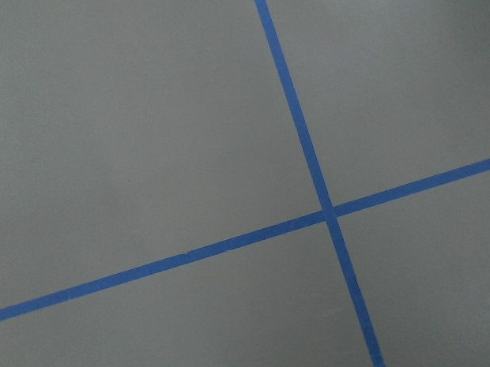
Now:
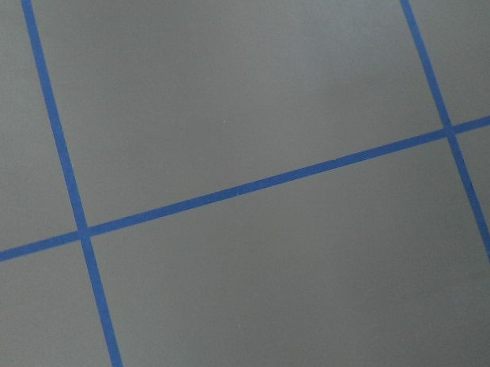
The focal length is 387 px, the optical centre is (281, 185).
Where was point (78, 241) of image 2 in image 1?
out of view
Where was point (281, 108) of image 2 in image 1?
[124, 193]
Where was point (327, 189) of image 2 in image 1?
[177, 290]
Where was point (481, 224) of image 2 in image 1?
[368, 328]
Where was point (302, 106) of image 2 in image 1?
[149, 190]
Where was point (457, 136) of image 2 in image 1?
[338, 218]
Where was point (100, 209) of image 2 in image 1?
out of view
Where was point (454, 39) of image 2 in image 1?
[339, 97]
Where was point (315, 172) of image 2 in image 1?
[163, 269]
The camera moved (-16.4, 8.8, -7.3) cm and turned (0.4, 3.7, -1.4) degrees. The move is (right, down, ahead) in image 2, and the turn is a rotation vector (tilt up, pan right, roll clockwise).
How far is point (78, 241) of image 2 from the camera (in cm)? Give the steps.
Match in image 1: out of view, so can't triangulate
Depth by eye ≈ 38.2 cm
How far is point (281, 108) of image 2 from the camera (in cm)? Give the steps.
Match in image 1: (124, 193)
Lens distortion: small
With the camera's turn undone = (124, 193) rotated by (-0.4, -3.7, 1.4) degrees = (94, 192)
Parallax in x = 94 - 281 = -187 px
Pixels from centre = 94 - 281 = -187 px
Depth = (focal length * move right - pixels from centre * move ahead) / parallax = (387 * (-16.4) - (-187) * (-7.3)) / (-187) = (-6346.8 - 1365.1) / (-187) = -7711.9 / (-187) = 41.2 cm
